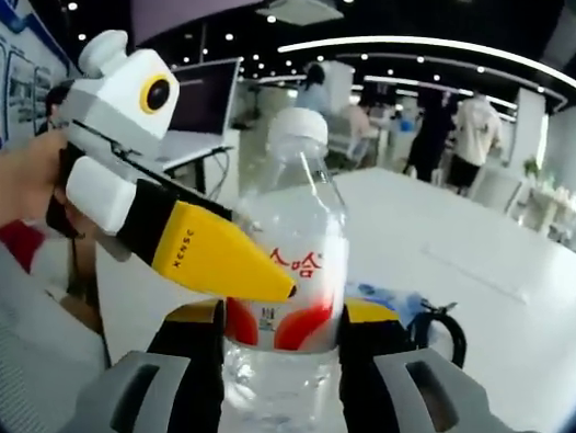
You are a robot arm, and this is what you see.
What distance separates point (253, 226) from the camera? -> 3.7in.
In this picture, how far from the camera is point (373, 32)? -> 113.5in.
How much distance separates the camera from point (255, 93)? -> 176.3in.
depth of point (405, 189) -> 32.7in.
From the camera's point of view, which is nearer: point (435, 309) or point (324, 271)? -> Point (324, 271).
